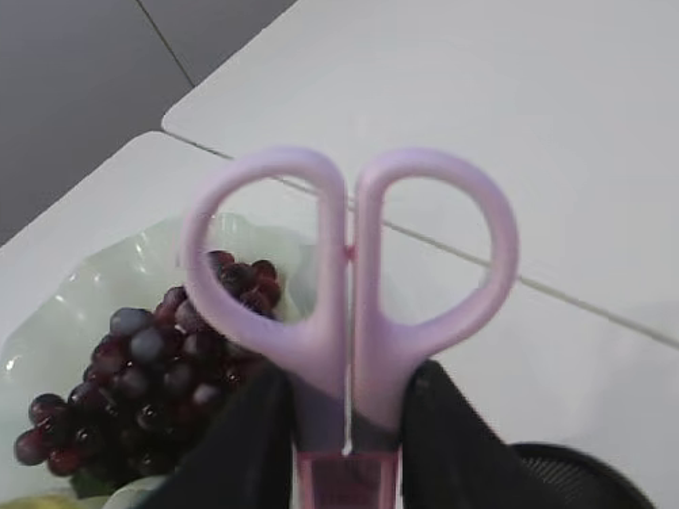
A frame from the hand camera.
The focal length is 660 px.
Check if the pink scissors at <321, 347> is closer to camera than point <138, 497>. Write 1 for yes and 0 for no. 1
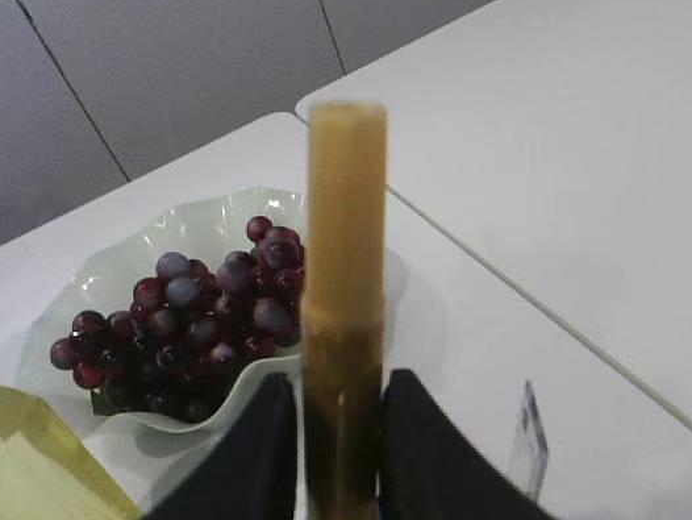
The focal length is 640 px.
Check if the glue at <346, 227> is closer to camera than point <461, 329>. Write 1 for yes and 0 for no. 1
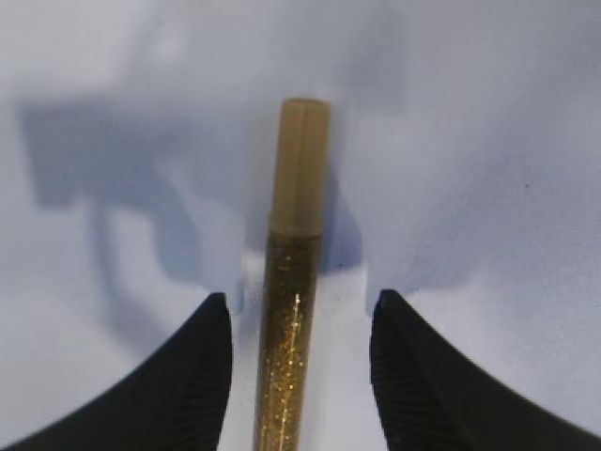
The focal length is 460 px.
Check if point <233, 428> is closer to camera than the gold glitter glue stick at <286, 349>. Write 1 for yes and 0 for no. 0
